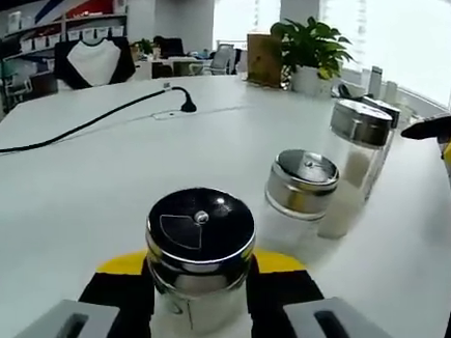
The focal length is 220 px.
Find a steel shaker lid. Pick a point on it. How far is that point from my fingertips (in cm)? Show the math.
Where the fingertips would meet: pixel (197, 240), depth ≈ 12.4 cm
Steel shaker lid: pixel (200, 224), depth ≈ 8.0 cm
Forward = object depth - fingertip depth = 8.0 - 12.4 = -4.4 cm
Right of the fingertips ≈ 0.2 cm
Down from the fingertips ≈ -2.5 cm
Total distance = √(forward² + right² + down²) = √((-4.4)² + 0.2² + (-2.5)²) = 5.1 cm
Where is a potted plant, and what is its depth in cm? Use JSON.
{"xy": [313, 48], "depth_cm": 75.0}
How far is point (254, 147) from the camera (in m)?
0.345
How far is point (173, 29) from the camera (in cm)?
471.9
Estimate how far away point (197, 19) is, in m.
4.077
